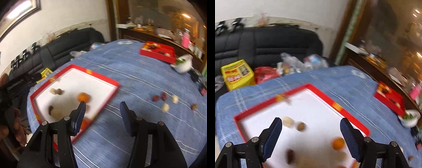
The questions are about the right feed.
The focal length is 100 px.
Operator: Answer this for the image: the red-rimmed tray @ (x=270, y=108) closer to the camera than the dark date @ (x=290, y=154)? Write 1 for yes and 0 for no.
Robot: 0
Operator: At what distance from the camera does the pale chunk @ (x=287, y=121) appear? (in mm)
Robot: about 201 millimetres
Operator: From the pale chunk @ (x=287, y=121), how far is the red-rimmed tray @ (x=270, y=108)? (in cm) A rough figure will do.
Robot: about 7 centimetres
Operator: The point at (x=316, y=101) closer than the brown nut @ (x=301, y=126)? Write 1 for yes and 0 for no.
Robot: 0
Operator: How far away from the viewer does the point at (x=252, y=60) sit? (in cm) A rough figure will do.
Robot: about 83 centimetres
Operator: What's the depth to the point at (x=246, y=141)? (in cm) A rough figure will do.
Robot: about 14 centimetres
